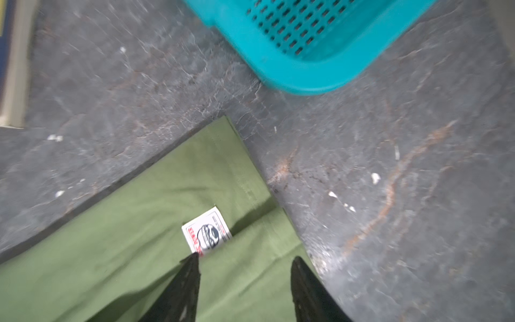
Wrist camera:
Operator: Relative to the camera, where is the white care label? Axes are x right, y up, z backward; units are millimeters.
Robot: [-41, -67, -183]
